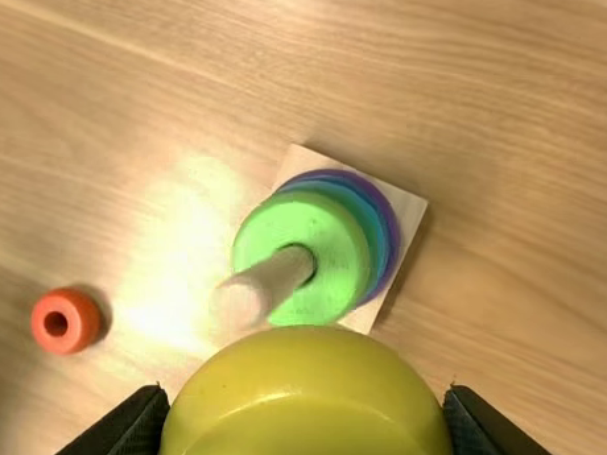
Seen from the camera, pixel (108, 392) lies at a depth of 13.6 inches.
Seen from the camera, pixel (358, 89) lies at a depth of 11.7 inches.
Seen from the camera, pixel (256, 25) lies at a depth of 12.0 inches.
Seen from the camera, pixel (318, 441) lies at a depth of 2.9 inches.
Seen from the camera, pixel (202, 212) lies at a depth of 12.7 inches.
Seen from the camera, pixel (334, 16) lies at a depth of 11.7 inches.
